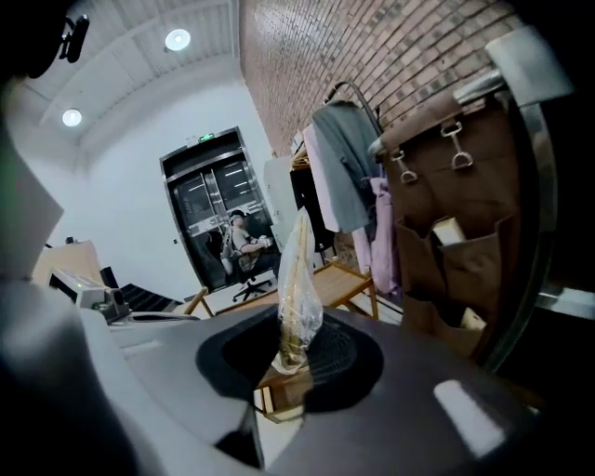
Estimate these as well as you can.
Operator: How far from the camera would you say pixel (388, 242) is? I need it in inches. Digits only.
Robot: 18.3
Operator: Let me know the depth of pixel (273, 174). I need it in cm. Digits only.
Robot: 192.8
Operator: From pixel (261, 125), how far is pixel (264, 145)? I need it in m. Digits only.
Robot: 0.551
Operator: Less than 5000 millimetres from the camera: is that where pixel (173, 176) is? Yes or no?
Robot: Yes.
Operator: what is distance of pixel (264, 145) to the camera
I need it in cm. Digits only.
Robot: 272.5
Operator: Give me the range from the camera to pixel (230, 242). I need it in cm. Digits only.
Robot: 171.4
